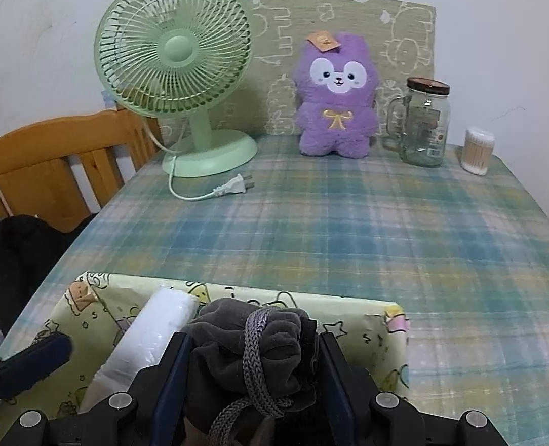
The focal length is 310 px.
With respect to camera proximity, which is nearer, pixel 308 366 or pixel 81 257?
pixel 308 366

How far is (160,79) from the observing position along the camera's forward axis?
35.8cm

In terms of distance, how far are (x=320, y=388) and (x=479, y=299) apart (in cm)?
24.3

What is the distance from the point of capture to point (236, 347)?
10.3 cm

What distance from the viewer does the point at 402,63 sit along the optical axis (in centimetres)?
49.1

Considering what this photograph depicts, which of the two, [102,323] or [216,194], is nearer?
[102,323]

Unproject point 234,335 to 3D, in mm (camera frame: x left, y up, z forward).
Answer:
(14, -40, 105)

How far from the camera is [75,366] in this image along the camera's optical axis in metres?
0.152

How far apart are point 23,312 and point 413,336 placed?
0.417 m

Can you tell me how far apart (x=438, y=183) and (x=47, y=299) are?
0.560 metres

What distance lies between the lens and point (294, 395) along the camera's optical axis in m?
0.099

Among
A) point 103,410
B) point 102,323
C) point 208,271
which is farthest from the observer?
point 208,271

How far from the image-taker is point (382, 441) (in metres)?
0.061

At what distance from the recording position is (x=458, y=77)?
18.84 inches

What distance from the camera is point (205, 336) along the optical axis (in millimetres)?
109

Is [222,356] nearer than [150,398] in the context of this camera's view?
No

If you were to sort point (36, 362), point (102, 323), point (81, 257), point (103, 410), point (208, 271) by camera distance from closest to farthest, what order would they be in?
point (103, 410), point (36, 362), point (102, 323), point (208, 271), point (81, 257)

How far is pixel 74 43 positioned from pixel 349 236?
69.5 centimetres

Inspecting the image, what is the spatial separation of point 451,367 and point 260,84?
547 mm

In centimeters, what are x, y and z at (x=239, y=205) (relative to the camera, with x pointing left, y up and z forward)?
(4.5, 2.4, 41.0)

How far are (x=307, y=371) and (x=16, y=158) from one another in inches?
38.66

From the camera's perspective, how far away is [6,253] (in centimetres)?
55.8

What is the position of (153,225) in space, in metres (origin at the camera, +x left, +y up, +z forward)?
(0.158, -0.001, 0.388)
